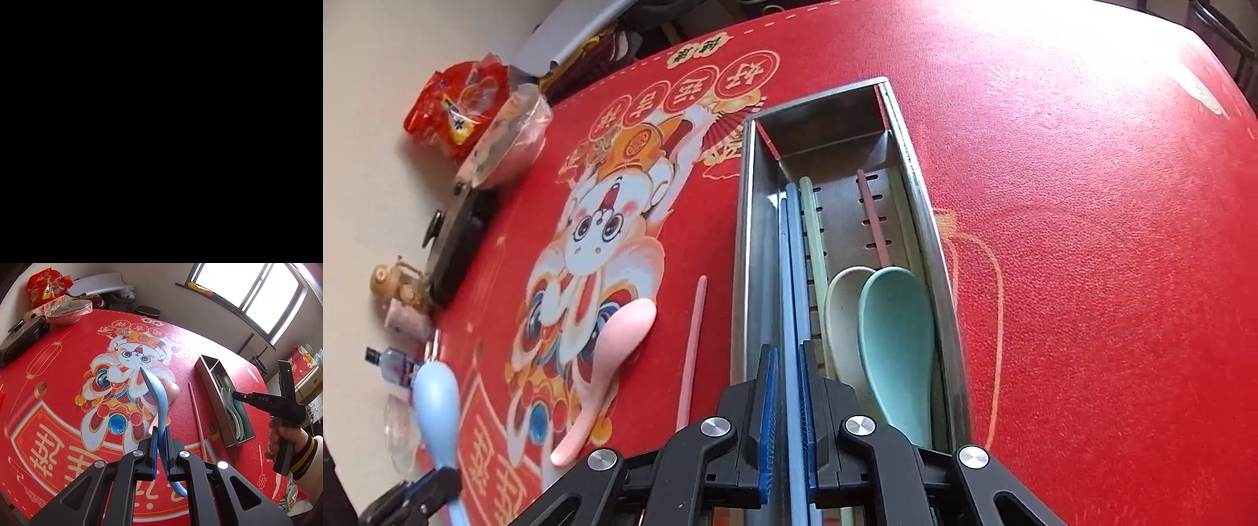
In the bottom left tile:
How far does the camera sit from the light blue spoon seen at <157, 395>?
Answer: 113 mm
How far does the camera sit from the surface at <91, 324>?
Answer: 352 mm
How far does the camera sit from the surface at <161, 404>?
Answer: 113 mm
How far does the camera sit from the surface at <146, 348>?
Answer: 349 mm
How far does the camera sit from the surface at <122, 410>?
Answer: 225 mm
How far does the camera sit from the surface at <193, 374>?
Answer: 346 mm
